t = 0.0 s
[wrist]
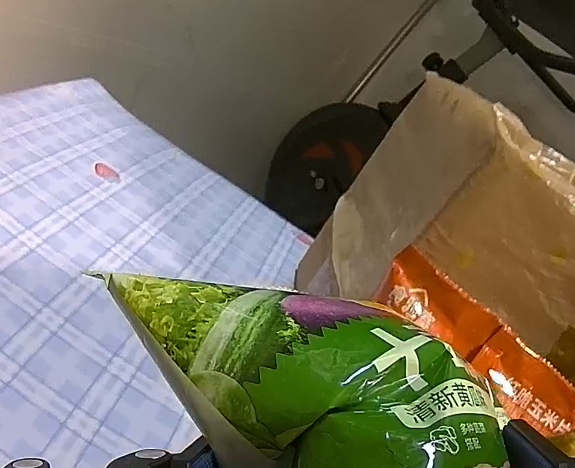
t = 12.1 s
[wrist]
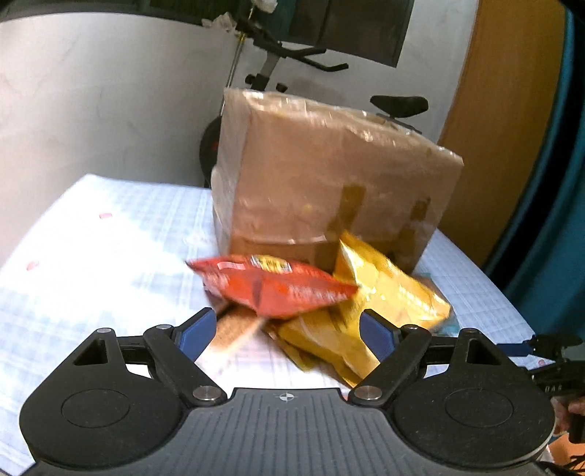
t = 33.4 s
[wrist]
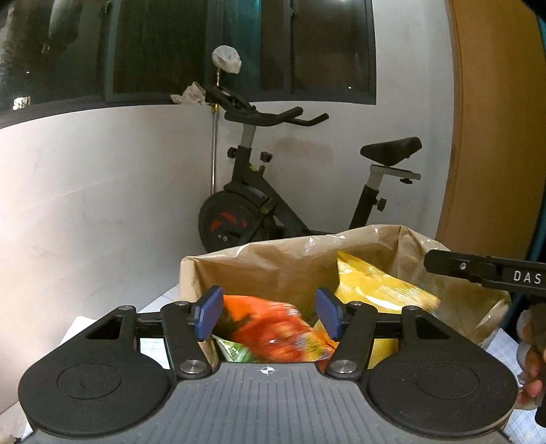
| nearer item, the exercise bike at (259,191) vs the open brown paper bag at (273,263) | the open brown paper bag |
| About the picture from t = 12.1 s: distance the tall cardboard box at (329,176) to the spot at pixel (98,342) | 23.5 centimetres |
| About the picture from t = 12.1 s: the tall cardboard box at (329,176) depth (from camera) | 25.7 centimetres |
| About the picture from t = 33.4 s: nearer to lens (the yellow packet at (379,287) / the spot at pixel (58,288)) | the yellow packet at (379,287) |
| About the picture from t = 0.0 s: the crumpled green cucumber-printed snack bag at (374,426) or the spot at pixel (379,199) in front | the crumpled green cucumber-printed snack bag at (374,426) |
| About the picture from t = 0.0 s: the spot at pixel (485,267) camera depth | 28.2 centimetres |
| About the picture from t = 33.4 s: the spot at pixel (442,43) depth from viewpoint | 71.5 centimetres |
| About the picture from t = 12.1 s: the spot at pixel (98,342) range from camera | 7.4 centimetres |
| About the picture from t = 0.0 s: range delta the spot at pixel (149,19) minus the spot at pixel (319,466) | 107.0 centimetres |
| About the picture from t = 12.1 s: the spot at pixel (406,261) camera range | 37.8 centimetres |
